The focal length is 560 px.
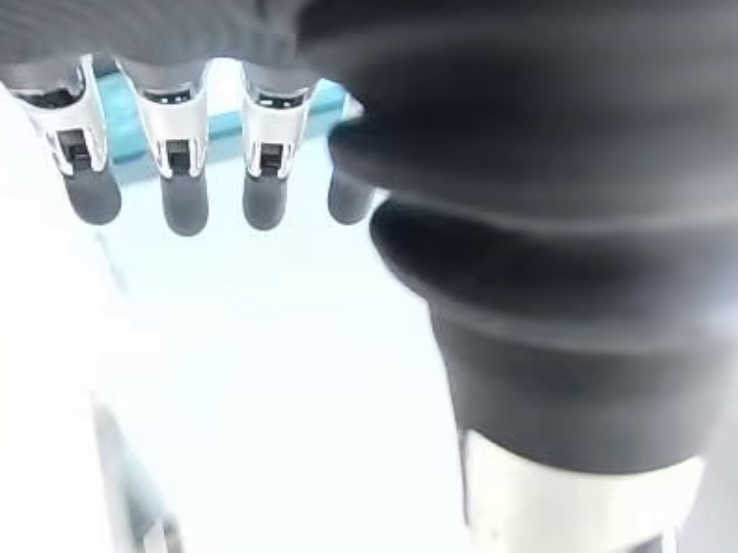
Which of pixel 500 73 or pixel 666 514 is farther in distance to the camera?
pixel 666 514

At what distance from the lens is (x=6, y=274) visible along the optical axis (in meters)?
0.11

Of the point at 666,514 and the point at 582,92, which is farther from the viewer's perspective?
the point at 666,514

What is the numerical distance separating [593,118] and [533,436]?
3.5 cm

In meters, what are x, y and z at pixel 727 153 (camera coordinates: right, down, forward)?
(0.031, -0.011, 0.053)

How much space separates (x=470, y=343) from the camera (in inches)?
2.51

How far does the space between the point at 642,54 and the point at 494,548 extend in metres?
0.06

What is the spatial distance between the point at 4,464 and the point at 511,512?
9.1 cm

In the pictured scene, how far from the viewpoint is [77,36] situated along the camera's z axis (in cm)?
6.5

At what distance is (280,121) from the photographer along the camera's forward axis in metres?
0.14

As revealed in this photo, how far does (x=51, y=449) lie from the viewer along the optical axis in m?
0.13

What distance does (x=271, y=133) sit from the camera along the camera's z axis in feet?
0.47

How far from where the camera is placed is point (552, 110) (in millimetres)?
48

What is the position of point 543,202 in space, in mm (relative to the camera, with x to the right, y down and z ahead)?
(15, -6, 50)

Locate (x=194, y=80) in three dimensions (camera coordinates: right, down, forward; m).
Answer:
(-0.035, -0.040, 0.109)

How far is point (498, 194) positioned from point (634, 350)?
0.02 meters

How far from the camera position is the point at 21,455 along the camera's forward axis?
0.11 metres

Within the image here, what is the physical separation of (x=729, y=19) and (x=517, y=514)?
0.06 m

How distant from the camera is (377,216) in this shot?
0.203 feet
